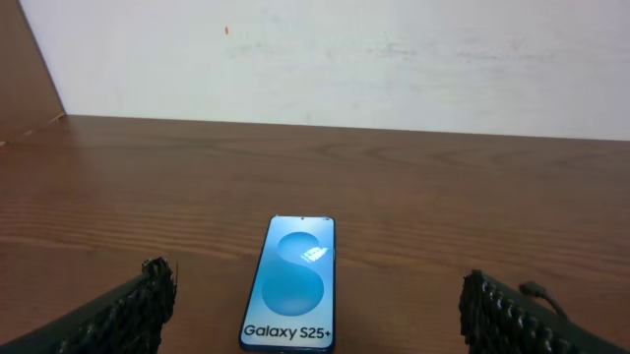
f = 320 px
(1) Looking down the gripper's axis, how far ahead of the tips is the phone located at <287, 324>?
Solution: 0.107 meters
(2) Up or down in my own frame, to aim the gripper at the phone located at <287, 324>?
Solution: down
